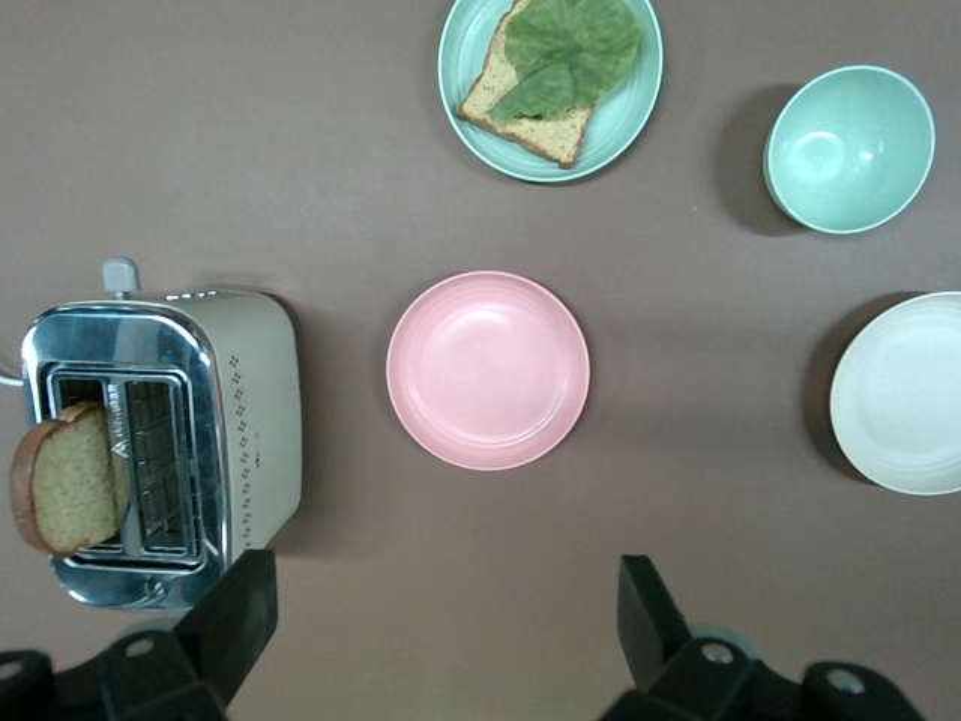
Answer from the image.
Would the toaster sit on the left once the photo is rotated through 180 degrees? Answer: no
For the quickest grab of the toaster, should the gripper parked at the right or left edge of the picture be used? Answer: left
